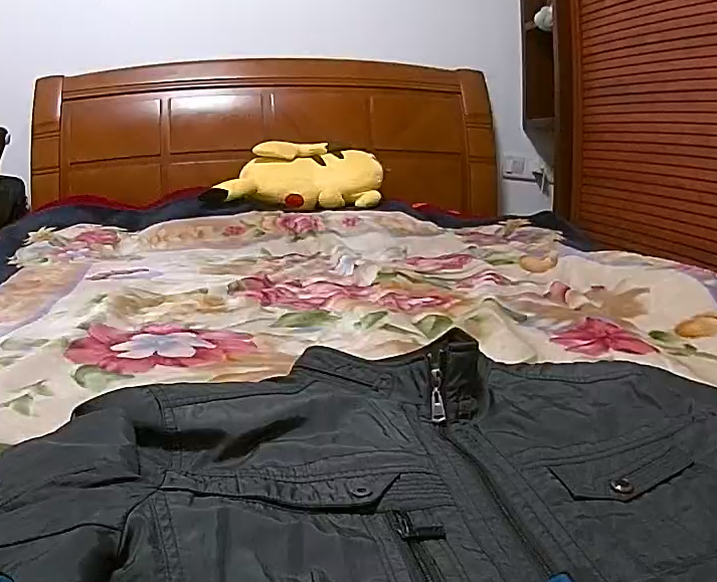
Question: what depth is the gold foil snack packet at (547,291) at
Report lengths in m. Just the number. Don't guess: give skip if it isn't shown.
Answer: skip

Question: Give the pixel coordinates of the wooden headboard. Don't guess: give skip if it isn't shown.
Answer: (264,121)

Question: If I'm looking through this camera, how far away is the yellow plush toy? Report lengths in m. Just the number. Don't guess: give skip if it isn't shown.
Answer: 1.63

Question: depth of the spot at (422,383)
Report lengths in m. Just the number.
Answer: 0.50

